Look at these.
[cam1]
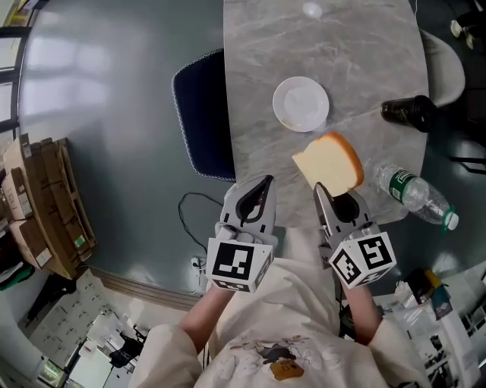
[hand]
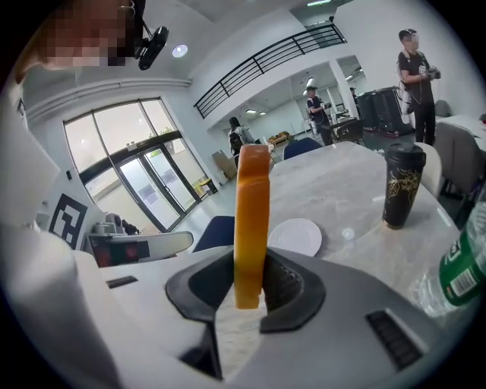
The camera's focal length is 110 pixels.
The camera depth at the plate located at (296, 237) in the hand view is 0.30 m.
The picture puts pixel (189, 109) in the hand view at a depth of 3.89 m.
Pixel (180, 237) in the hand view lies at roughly 0.15 m from the camera.
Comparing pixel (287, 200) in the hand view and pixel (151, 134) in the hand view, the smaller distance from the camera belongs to pixel (287, 200) in the hand view.
